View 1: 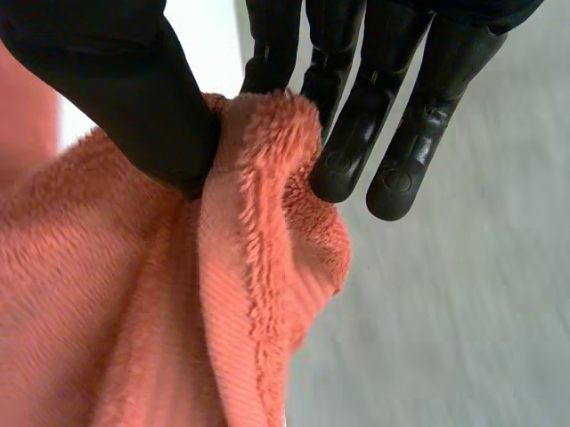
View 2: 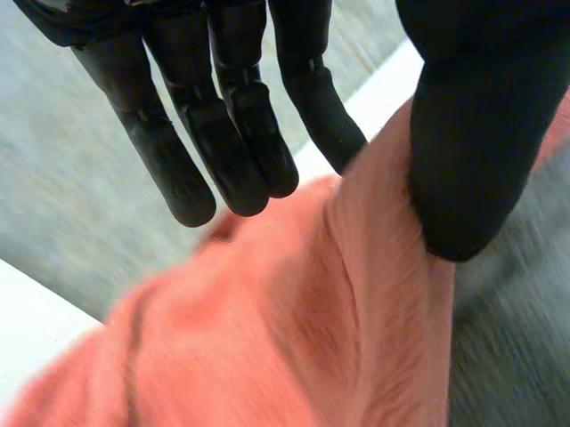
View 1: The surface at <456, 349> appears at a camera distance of 54.5 cm.
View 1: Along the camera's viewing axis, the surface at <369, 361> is 58.4 cm out.
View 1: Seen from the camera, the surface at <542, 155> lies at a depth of 53.6 cm.
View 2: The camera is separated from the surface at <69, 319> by 45.1 cm.
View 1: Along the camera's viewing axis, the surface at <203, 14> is 57.9 cm out.
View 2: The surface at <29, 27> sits 41.5 cm from the camera.
